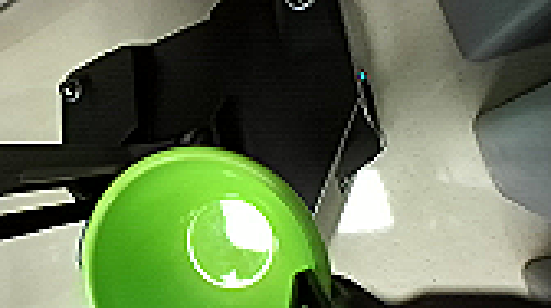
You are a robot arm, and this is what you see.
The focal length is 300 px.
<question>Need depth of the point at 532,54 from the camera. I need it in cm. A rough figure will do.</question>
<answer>60 centimeters</answer>
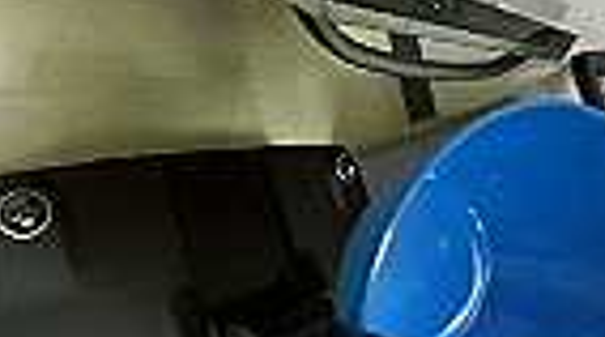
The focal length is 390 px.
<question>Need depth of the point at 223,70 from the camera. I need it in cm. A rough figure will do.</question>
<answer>98 centimeters</answer>
